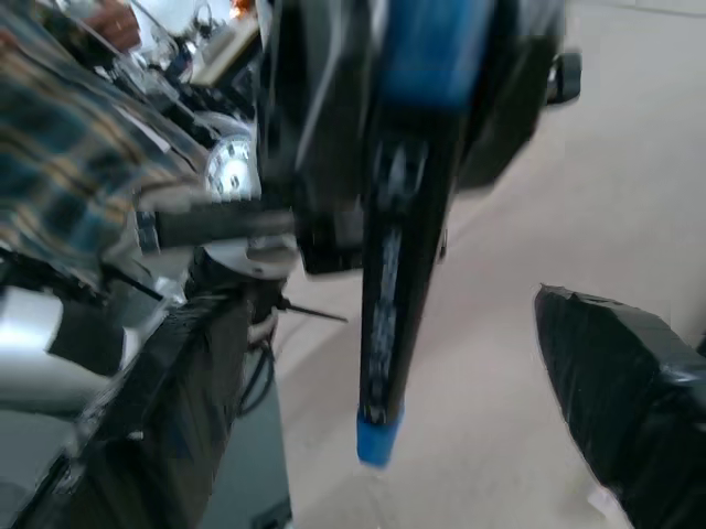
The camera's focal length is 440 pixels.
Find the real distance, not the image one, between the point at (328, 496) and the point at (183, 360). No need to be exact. 9 in
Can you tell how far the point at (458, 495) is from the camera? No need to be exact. 8 in
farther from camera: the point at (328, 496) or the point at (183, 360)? the point at (328, 496)
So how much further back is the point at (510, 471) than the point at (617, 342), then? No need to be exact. 5 in
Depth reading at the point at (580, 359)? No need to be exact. 3 in
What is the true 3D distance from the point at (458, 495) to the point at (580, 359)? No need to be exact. 6 in
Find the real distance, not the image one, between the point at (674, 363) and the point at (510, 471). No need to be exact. 6 in
